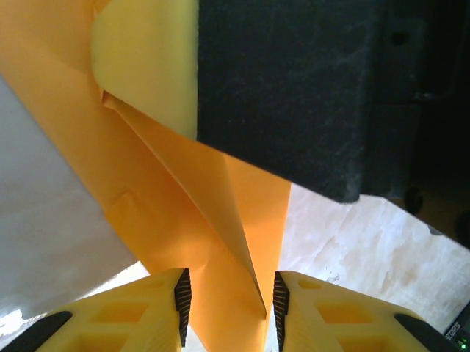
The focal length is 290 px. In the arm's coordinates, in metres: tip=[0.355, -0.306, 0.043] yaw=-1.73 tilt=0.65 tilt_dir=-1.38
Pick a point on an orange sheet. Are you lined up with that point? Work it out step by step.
Orange sheet: at (186, 205)
Going straight down, the gripper lands at: (197, 254)
Offset right in the image ~ -0.003 m
Offset up in the image ~ 0.020 m
Image right, in the arm's axes = (cos(yaw), sin(yaw)) = (cos(-1.73), sin(-1.73)) = (-0.159, -0.987)
Image up, in the arm's axes = (-sin(yaw), cos(yaw)) = (0.987, -0.159)
Move = offset right * image right + offset up * image up = -0.003 * (-0.159, -0.987) + 0.020 * (0.987, -0.159) = (0.020, 0.000) m
Goal = tip + move = (0.355, -0.306) + (0.020, 0.000) = (0.375, -0.306) m
Distance to move = sqrt(0.020**2 + 0.000**2) = 0.02000 m
Lined up (within 0.02 m)? 0.02000 >= 0.02, so no
